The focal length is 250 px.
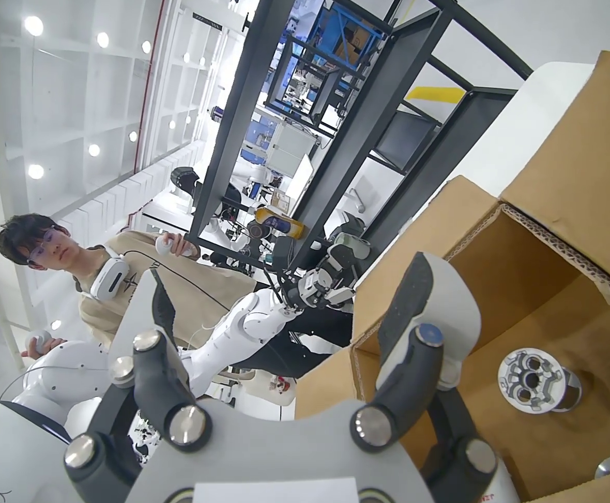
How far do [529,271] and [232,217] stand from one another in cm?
140.1

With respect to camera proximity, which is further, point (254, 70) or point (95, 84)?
point (95, 84)

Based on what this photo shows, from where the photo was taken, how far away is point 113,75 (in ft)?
14.182

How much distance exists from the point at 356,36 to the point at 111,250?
2799 millimetres

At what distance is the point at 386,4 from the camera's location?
7.920ft

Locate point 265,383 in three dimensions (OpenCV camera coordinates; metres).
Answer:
(-0.194, 0.644, 1.211)

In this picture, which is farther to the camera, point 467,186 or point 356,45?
point 356,45

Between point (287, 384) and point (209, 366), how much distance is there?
2.463 feet

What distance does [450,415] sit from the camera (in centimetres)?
7.7

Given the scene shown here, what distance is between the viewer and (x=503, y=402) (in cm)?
29.0

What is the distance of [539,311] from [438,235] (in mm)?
161

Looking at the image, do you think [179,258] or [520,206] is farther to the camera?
[179,258]

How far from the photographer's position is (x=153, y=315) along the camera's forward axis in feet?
0.286

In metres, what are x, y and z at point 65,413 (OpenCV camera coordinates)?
(-0.402, 0.275, 0.381)

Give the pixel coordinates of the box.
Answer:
[563, 178]

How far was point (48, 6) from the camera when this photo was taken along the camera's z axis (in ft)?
8.929

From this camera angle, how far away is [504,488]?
23.1cm

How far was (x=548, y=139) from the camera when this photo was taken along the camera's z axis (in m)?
0.182
